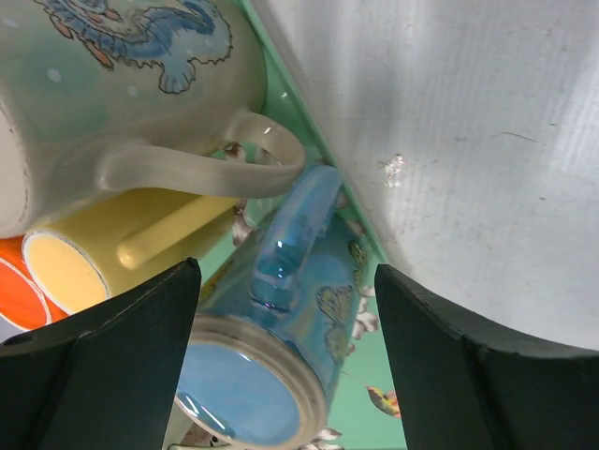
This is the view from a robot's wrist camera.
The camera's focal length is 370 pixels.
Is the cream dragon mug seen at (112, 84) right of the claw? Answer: no
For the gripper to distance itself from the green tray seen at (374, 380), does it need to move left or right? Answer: left
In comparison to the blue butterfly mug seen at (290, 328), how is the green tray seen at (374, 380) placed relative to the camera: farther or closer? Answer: farther
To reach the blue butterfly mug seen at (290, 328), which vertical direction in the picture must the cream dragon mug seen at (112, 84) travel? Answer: down
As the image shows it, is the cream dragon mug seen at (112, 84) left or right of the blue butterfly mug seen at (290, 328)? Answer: left
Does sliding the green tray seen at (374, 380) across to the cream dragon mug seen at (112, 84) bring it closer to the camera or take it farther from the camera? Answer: closer
